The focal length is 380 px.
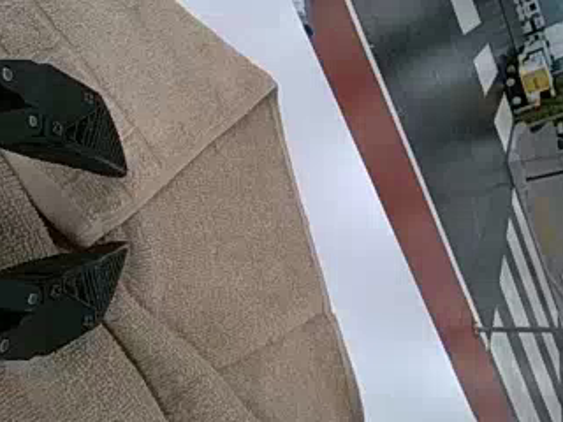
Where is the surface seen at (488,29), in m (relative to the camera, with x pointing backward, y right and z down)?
(-7.564, 3.986, -3.528)

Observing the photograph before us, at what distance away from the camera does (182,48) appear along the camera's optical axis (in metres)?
0.26

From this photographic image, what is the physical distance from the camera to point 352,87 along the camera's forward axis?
238.9 centimetres

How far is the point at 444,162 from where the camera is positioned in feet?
11.64

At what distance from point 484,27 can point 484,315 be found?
19.974 ft

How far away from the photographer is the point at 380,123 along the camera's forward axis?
2.60 meters

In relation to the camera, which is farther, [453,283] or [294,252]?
[453,283]

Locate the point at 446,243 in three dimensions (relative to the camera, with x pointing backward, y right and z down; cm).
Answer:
(-307.4, 128.6, 25.6)

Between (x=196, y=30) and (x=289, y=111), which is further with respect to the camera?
(x=289, y=111)

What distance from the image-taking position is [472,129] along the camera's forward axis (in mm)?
4704

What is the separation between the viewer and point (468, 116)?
4.69 m

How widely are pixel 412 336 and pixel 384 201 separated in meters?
1.99

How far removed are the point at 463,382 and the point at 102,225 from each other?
10.201 ft

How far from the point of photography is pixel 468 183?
400.7 centimetres

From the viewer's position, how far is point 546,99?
7.28 metres

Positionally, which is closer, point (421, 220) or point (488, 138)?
point (421, 220)

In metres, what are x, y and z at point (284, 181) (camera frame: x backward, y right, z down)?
(-0.308, 0.002, -0.023)

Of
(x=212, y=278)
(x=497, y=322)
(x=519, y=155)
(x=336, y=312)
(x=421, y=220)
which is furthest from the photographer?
(x=519, y=155)

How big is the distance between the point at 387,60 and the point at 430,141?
80.7 cm

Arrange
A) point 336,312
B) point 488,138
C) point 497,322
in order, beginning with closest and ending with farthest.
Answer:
point 336,312 → point 497,322 → point 488,138

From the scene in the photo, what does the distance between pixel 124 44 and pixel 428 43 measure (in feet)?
14.68

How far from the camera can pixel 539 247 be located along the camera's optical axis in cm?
598.2

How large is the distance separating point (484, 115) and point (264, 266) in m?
6.09
